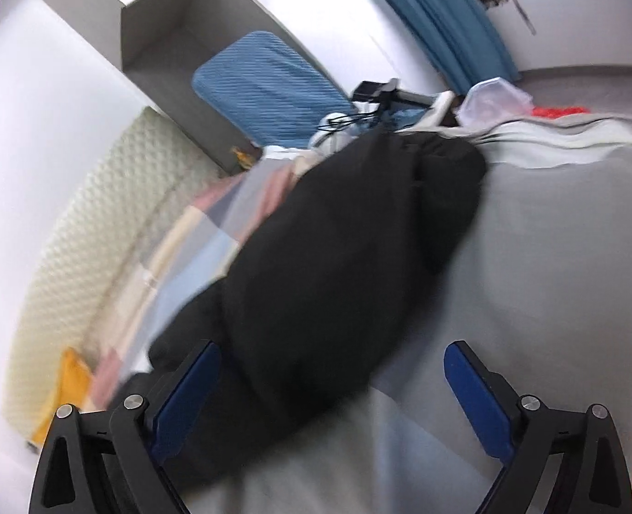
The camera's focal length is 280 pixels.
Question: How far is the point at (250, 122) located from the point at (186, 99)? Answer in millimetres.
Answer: About 513 millimetres, straight-line.

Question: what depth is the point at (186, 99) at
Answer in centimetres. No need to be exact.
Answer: About 95 centimetres from the camera.

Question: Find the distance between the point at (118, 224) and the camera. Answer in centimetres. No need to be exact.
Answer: Around 88 centimetres.

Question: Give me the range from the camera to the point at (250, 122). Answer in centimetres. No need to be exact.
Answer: 71 centimetres.

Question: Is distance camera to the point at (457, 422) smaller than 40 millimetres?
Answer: no

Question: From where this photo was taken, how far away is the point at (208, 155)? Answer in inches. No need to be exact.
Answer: Somewhere near 41 inches.

